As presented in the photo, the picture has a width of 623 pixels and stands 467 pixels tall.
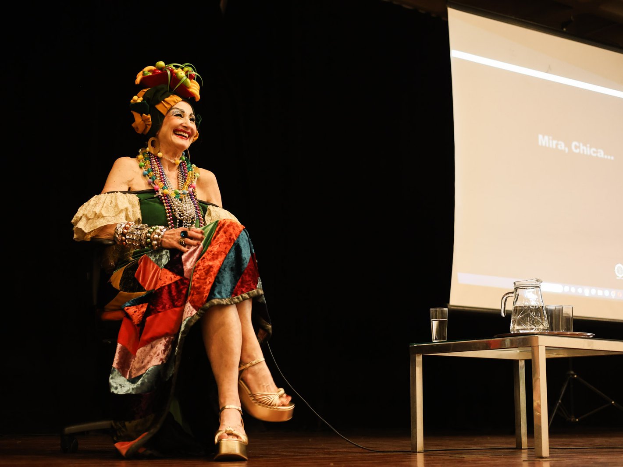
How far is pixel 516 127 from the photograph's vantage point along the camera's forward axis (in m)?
3.33

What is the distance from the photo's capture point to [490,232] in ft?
10.5

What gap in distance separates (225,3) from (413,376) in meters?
2.22

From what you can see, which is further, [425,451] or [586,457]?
[425,451]

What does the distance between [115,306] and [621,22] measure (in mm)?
3605

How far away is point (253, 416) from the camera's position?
5.93 ft

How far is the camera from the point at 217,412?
194 cm

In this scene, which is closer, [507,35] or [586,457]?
[586,457]

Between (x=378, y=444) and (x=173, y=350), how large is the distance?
96 cm

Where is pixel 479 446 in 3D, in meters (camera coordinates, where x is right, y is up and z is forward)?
(0.59, -0.75, 2.42)

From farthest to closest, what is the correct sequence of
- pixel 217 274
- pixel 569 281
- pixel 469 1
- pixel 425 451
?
1. pixel 469 1
2. pixel 569 281
3. pixel 425 451
4. pixel 217 274

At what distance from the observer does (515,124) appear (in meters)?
3.34

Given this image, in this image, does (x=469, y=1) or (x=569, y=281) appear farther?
(x=469, y=1)

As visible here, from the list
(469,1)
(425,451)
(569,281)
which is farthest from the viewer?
(469,1)

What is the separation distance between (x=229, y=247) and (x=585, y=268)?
2.13 metres

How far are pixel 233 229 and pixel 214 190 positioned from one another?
0.55 meters

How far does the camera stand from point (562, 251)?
3264mm

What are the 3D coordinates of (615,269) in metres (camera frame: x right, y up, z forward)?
(1.49, -0.17, 3.36)

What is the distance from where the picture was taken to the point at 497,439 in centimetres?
289

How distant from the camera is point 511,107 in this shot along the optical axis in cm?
334

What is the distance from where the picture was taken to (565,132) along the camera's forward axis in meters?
3.43

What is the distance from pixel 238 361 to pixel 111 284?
52 centimetres

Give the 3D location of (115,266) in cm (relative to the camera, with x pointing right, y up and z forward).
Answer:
(-59, -10, 209)
